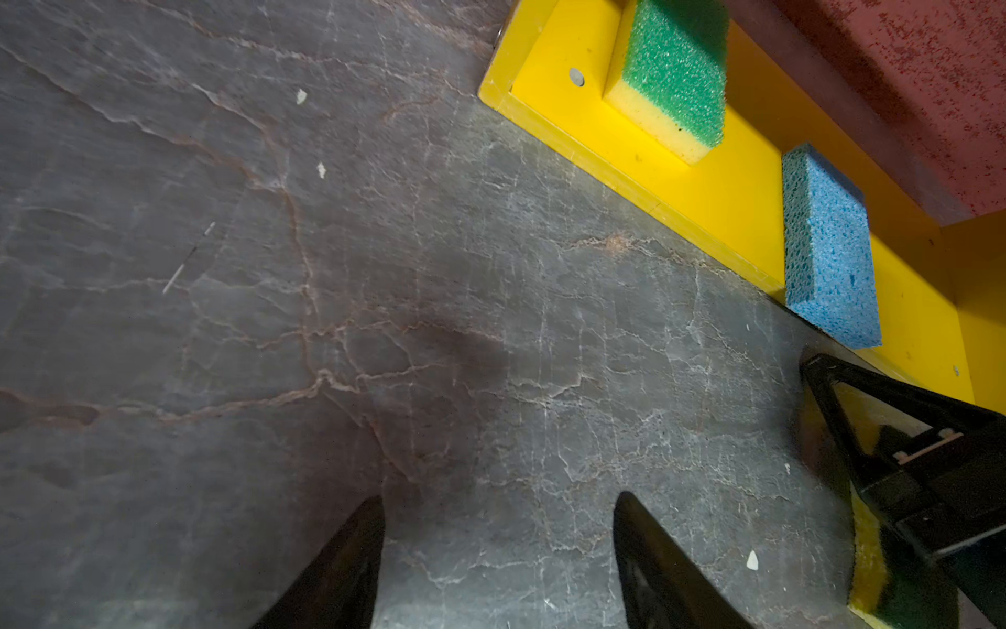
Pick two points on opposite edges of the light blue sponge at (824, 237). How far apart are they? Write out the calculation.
True size ~ 12.7 cm
Edges: (814, 149), (836, 339)
Apparent size = sqrt((836 - 814)**2 + (339 - 149)**2) = 191 px
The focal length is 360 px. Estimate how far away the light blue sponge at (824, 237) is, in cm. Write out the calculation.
Distance = focal length * true size / apparent size = 360 * 12.7 / 191 = 23.9 cm
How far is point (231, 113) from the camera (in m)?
0.125
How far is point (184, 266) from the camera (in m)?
0.110
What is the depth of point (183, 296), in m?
0.108
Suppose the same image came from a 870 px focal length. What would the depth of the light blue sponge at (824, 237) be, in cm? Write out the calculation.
Distance = focal length * true size / apparent size = 870 * 12.7 / 191 = 57.8 cm
